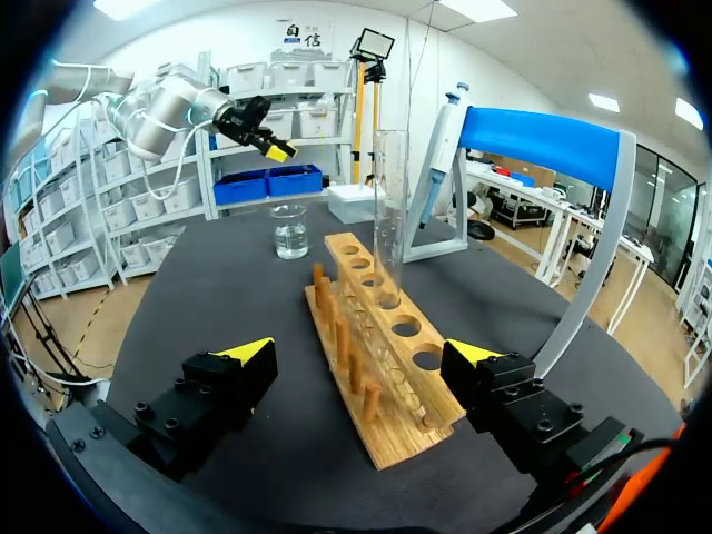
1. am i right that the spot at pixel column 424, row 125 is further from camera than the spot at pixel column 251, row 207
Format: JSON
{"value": true}
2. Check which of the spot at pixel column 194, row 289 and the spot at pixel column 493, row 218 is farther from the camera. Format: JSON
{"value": "spot at pixel column 493, row 218"}
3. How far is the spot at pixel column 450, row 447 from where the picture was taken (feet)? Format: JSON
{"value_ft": 0.4}
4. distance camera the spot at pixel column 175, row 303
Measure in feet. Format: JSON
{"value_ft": 0.9}
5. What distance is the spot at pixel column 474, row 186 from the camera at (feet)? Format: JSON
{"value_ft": 9.6}
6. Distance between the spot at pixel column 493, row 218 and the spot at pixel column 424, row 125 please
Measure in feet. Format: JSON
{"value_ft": 5.5}
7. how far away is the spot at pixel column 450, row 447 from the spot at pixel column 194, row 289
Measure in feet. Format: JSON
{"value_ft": 1.3}
